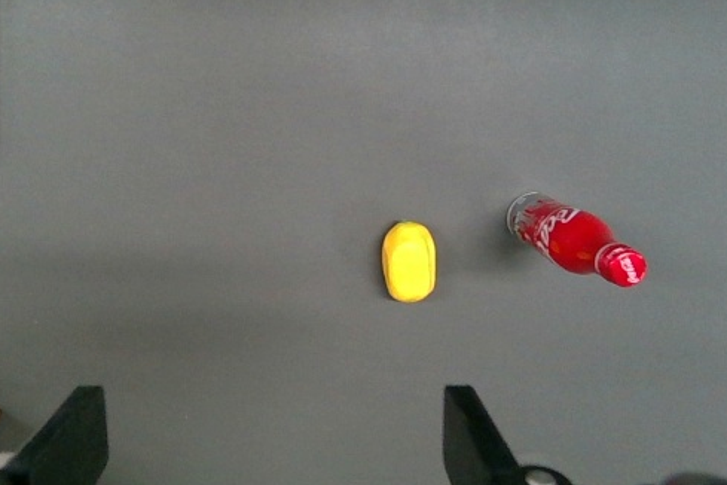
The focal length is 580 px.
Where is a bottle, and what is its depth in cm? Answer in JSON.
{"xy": [570, 235], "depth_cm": 45.0}
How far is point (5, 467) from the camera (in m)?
0.107
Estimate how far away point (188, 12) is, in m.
0.542
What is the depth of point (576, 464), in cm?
61.8
